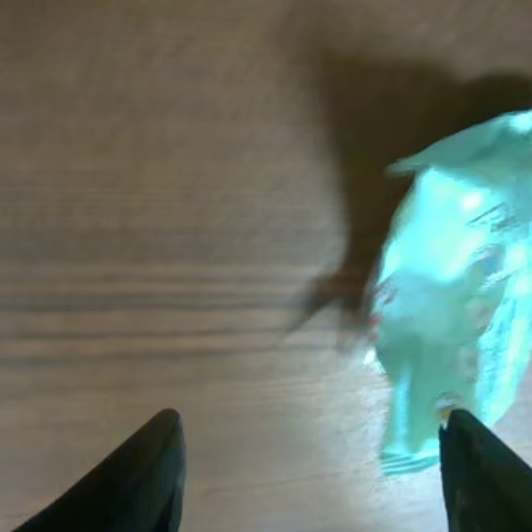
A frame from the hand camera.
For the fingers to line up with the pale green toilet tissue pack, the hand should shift 4.5 cm to the right.
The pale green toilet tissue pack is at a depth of 15.5 cm.
